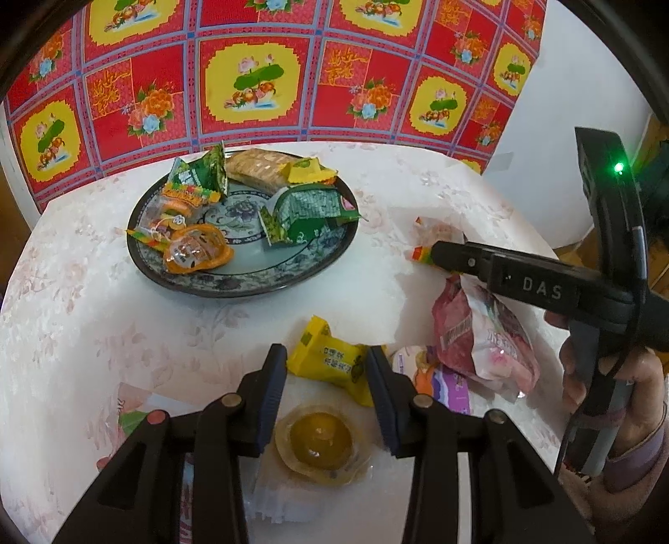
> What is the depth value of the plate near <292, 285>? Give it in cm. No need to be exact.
Approximately 14 cm
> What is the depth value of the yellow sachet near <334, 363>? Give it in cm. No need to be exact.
Approximately 12 cm
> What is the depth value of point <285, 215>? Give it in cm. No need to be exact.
Approximately 15 cm
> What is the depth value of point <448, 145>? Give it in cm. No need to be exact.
Approximately 39 cm
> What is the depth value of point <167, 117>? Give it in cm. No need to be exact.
Approximately 22 cm
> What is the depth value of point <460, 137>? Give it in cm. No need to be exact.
Approximately 38 cm
